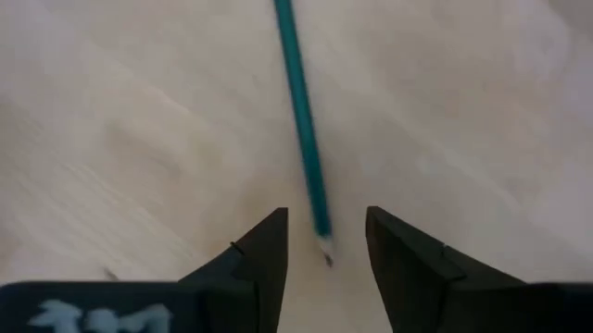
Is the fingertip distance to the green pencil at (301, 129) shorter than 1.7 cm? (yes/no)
No.
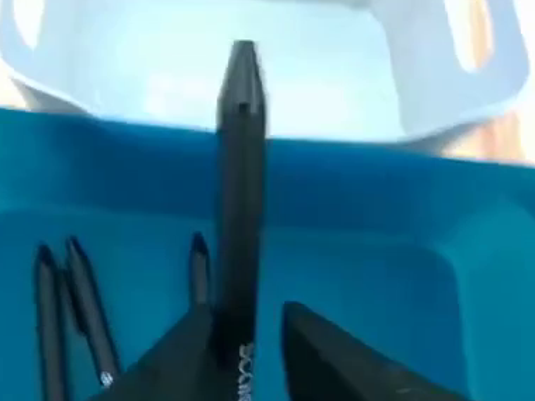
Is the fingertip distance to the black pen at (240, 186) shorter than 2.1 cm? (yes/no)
No.
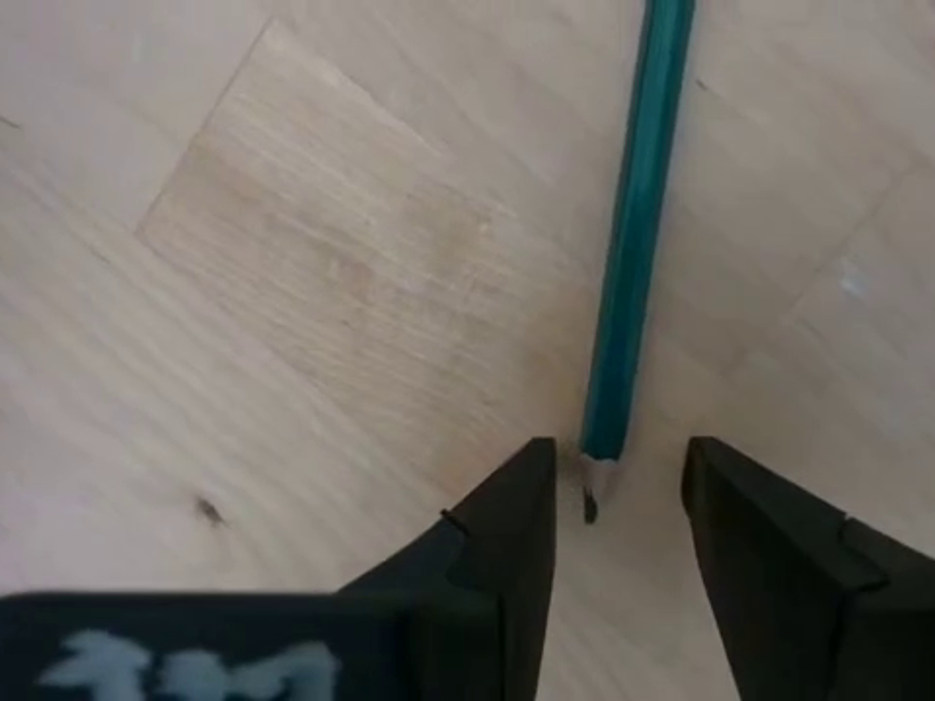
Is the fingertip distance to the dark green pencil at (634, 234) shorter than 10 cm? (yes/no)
Yes.
